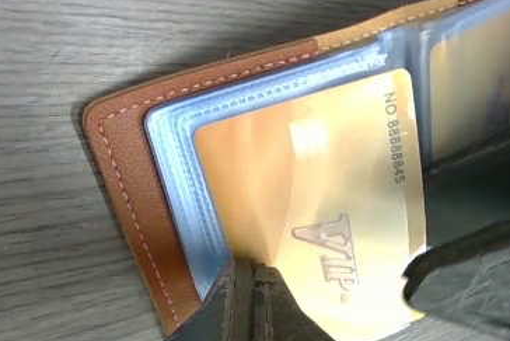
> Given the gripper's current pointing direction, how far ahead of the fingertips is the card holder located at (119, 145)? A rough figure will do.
about 1 centimetre
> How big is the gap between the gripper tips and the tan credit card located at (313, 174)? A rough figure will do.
about 3 centimetres
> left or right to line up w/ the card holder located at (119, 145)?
left
